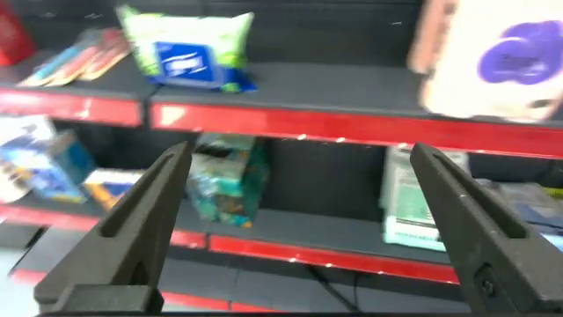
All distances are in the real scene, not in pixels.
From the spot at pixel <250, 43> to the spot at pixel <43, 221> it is 0.695 meters.
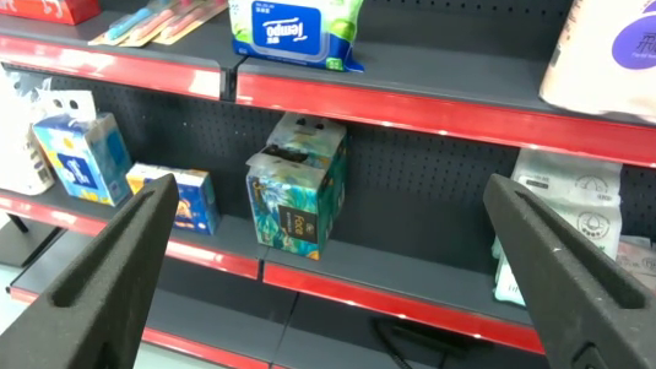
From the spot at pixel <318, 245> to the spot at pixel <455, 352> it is 0.502 meters.
